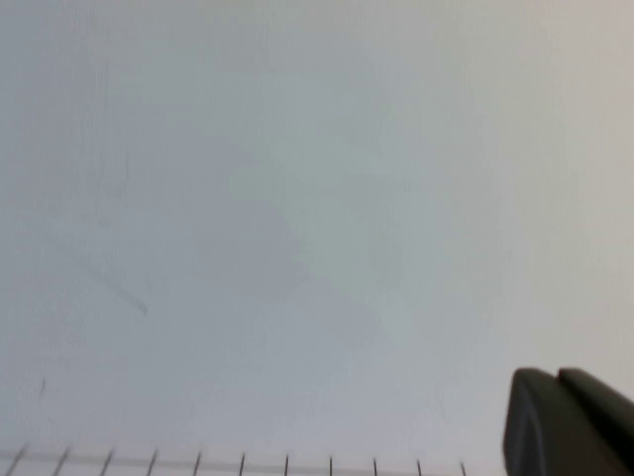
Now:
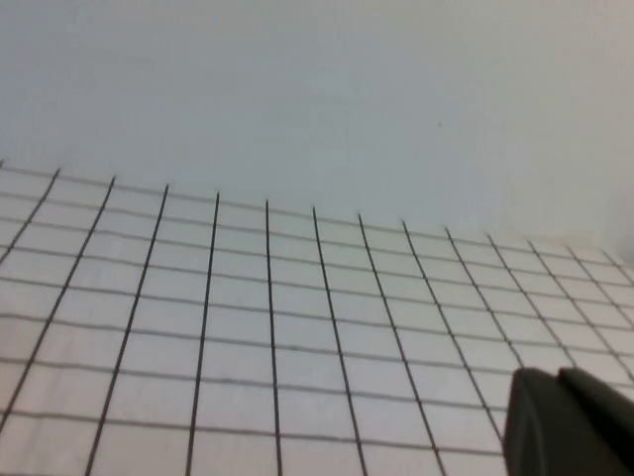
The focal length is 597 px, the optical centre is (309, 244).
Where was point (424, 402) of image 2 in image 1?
out of view
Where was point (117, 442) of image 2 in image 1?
out of view
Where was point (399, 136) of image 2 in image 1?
[503, 403]
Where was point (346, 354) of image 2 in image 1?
out of view
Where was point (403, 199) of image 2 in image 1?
hidden
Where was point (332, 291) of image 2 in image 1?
out of view
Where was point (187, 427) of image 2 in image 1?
out of view
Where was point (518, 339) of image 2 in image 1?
out of view
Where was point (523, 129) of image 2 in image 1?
[624, 385]
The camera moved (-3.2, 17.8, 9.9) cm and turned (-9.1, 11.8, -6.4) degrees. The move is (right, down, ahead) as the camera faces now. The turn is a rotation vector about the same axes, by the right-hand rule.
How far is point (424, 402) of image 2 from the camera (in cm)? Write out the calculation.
Same point in image 1: out of view, so can't triangulate
Estimated depth ≈ 39.4 cm
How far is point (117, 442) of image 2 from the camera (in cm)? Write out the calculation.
Same point in image 1: out of view, so can't triangulate
Estimated depth ≈ 31.3 cm
